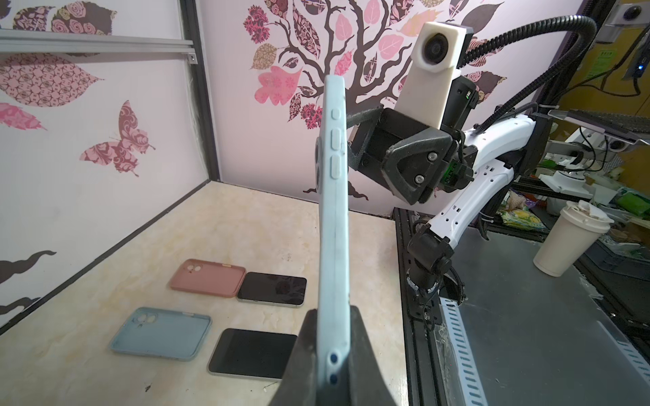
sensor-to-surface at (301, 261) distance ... 60 centimetres
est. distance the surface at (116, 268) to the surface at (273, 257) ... 35 centimetres
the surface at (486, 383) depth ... 41 centimetres
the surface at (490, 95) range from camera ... 64 centimetres
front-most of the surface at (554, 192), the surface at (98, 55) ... The surface at (98, 55)
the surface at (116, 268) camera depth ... 52 centimetres
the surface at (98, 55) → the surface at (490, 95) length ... 98 centimetres
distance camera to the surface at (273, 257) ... 60 centimetres
